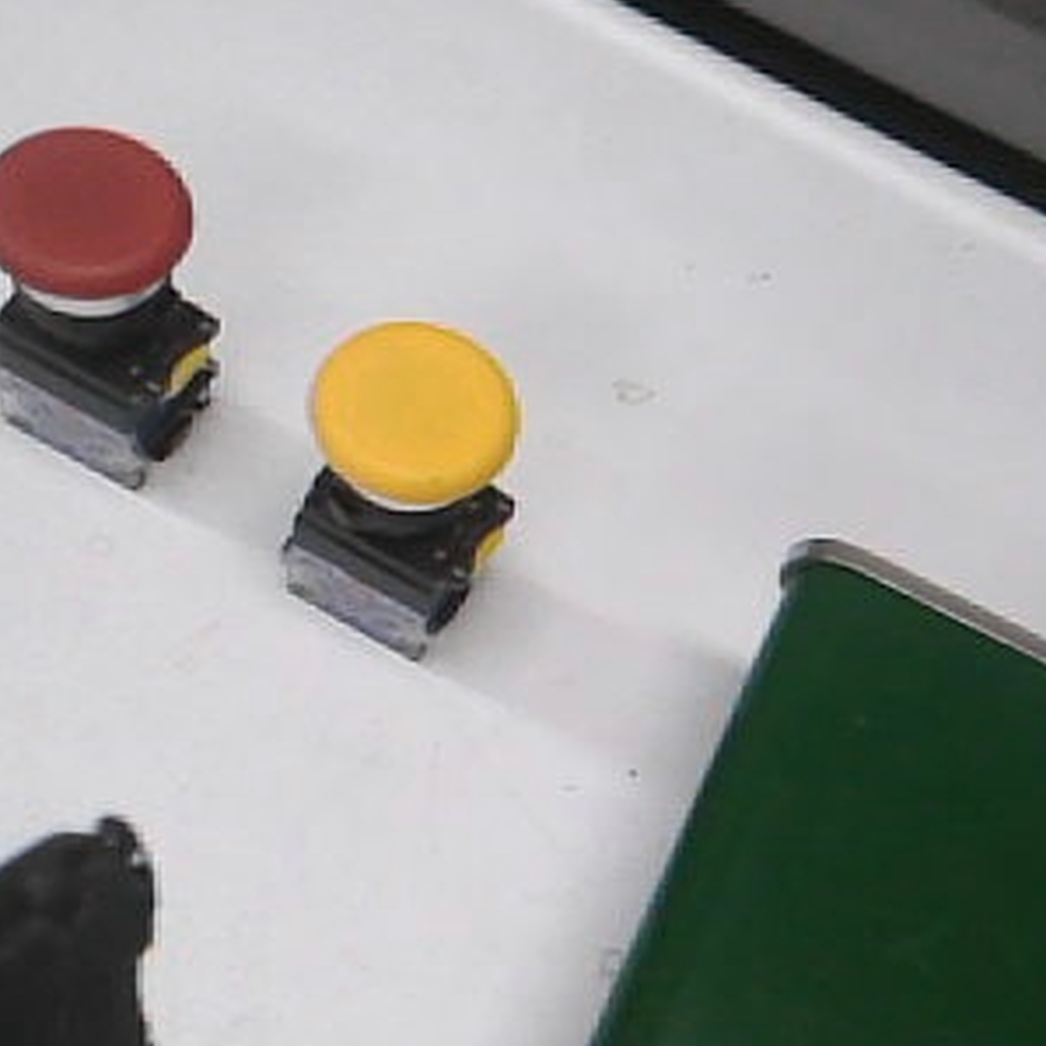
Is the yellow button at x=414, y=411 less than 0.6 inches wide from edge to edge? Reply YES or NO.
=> NO.
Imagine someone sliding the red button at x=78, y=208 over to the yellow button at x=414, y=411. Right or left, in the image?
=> Right.
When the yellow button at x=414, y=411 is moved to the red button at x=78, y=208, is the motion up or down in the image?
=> Up.
